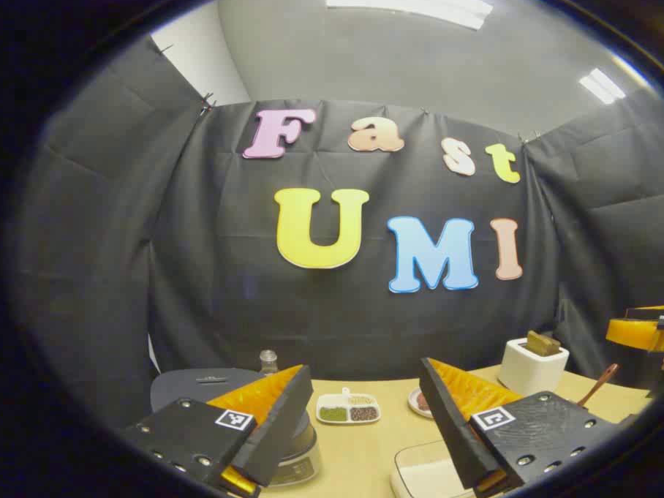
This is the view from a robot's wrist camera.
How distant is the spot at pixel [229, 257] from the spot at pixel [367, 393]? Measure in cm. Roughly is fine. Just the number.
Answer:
71
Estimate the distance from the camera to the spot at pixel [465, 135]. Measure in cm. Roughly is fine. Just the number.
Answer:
92
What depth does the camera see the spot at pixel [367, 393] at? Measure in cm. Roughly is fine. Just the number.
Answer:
59
